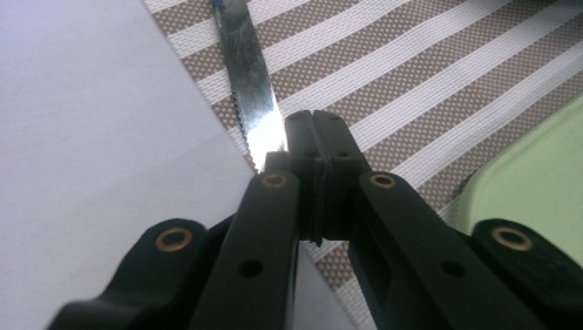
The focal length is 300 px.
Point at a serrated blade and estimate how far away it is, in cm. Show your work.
Pixel: (253, 90)
Edges: (231, 87), (268, 76)
Size in pixels = sqrt((268 - 231)^2 + (87 - 76)^2) = 39 px
True size: about 1.5 cm
Depth = focal length * true size / size in pixels = 300 * 1.5 / 39 = 11.5 cm
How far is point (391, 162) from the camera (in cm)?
11.4
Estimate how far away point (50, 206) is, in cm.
9.6
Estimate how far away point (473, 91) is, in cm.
12.6
